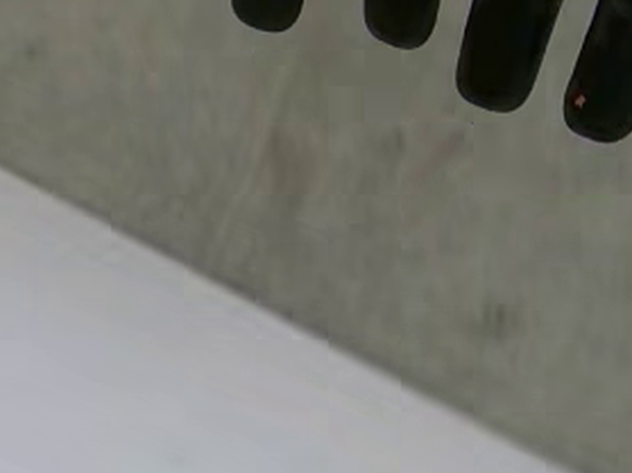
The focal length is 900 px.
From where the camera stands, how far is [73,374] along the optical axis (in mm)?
498

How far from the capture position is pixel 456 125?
2.018 feet

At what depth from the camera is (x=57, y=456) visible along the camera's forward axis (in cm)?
43.2

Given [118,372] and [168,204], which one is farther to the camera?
[168,204]

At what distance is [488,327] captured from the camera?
0.623m

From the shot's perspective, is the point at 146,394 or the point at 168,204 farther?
the point at 168,204

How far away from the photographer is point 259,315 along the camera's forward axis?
2.163 ft

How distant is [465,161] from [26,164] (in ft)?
1.187

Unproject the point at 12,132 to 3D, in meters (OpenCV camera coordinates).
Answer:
(-0.254, -0.087, 0.736)

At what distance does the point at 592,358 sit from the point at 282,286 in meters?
0.224

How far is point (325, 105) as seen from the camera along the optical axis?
643 mm

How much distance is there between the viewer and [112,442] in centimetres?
45.7

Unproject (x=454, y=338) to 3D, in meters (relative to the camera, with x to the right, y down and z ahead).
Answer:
(0.096, 0.072, 0.632)

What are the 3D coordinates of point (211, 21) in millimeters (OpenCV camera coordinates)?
(-78, -158, 665)

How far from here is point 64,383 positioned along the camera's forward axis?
485mm

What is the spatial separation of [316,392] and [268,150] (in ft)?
0.611

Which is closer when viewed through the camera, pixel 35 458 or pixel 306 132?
pixel 35 458

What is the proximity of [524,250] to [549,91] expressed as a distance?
10.4 cm

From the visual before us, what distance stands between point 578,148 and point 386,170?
127 mm

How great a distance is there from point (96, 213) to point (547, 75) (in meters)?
0.358

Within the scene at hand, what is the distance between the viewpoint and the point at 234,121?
66.8 centimetres
